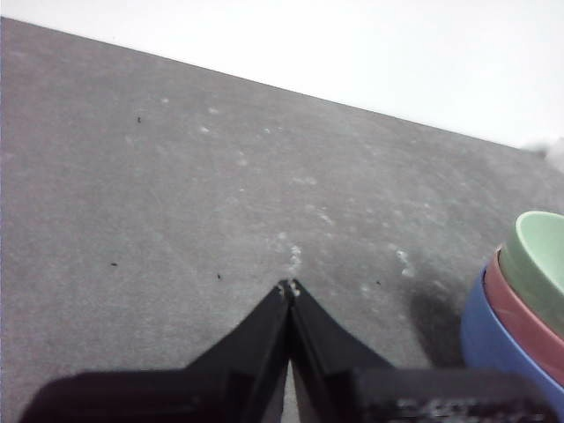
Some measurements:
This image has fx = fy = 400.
### Which is closest to the camera between the point at (406, 79) and the point at (12, 77)?
the point at (12, 77)

### Checking: how far is the point at (465, 218) from my camera right now?
around 549 mm

### How do the point at (496, 329) and the point at (417, 99) compare, which is closer to the camera?
the point at (496, 329)

### Q: distance between the point at (465, 218) and the point at (93, 293)?
around 471 mm

